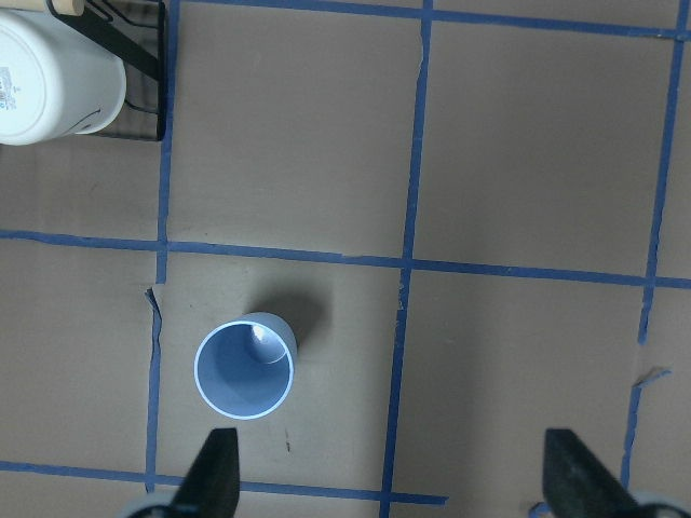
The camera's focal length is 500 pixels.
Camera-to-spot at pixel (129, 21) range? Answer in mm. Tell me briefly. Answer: 465 mm, roughly.
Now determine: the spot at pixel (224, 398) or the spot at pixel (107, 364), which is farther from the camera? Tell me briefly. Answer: the spot at pixel (107, 364)
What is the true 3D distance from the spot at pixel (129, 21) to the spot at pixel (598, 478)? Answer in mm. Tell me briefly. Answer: Just about 516 mm.
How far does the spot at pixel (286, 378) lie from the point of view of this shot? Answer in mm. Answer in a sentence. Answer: The depth is 444 mm.
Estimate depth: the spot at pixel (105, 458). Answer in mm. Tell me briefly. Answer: 509 mm, roughly.
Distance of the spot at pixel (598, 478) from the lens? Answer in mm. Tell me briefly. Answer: Depth: 116 mm.
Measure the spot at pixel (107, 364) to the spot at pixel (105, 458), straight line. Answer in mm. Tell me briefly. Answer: 98 mm
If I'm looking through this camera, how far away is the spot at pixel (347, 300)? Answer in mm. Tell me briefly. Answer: Depth: 496 mm.
